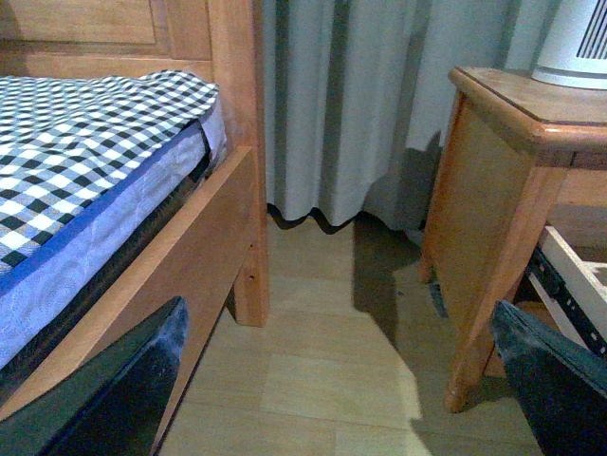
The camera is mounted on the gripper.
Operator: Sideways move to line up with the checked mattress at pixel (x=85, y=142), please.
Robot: About 17.5 centimetres to the left.
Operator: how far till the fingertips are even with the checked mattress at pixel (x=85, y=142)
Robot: Approx. 20.7 centimetres.
